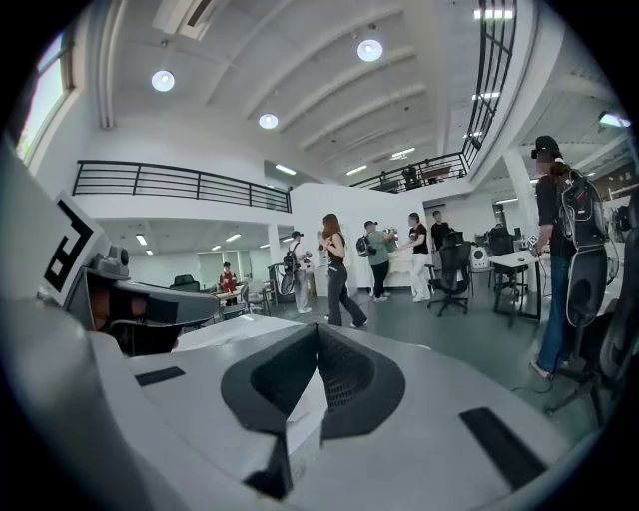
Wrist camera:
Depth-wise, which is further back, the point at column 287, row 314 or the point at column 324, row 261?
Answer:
Farther: the point at column 324, row 261
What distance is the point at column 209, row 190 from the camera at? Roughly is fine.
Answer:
I'd say 3.1 m.
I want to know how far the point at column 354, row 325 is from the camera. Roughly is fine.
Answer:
2.0 m, roughly.
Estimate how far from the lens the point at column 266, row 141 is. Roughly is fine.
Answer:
Roughly 4.5 m.
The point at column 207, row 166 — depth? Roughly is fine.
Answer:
I'd say 3.1 m.
